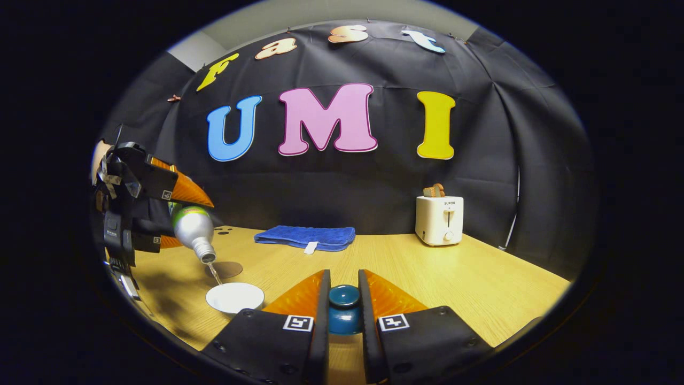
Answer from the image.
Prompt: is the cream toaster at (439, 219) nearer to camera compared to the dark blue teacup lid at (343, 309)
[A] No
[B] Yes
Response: [A] No

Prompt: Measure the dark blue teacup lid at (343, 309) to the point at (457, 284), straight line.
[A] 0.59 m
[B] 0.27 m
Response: [B] 0.27 m

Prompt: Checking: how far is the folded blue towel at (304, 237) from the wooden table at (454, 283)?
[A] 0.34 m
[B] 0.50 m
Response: [B] 0.50 m

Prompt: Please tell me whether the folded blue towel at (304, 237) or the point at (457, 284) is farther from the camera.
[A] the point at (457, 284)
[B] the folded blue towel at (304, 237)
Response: [B] the folded blue towel at (304, 237)

